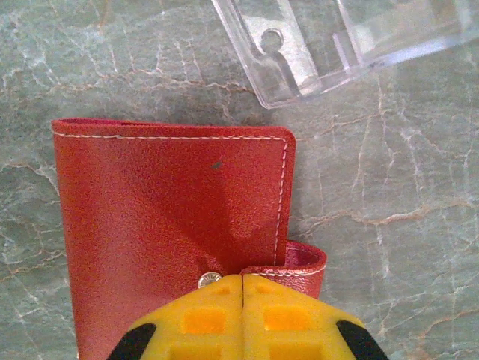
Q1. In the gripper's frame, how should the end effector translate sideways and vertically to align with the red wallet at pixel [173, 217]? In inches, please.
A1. Shift 0.8 in to the left and 0.9 in up.

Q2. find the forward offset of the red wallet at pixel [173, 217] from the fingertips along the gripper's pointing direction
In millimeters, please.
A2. That'd be 5 mm.

